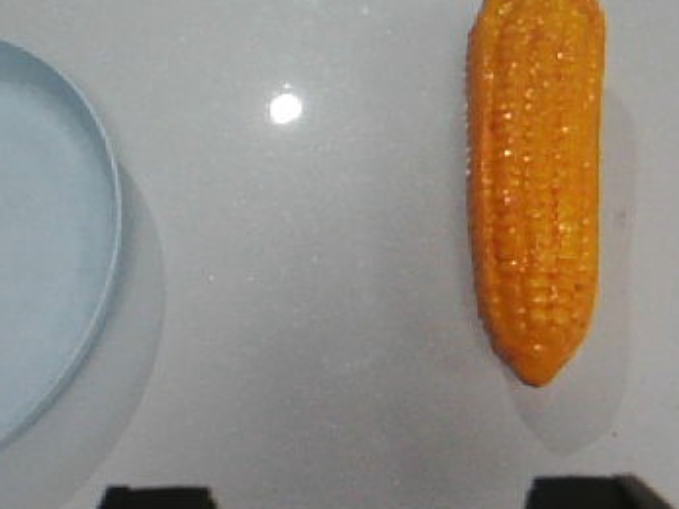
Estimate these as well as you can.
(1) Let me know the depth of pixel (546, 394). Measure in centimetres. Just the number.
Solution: 31.1
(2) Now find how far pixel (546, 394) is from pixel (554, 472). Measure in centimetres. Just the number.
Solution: 2.6
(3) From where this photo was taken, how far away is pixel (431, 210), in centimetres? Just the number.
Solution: 34.2
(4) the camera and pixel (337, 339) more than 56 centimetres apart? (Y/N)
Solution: N
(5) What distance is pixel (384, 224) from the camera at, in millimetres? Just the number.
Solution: 343
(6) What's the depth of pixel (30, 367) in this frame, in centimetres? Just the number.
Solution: 34.4
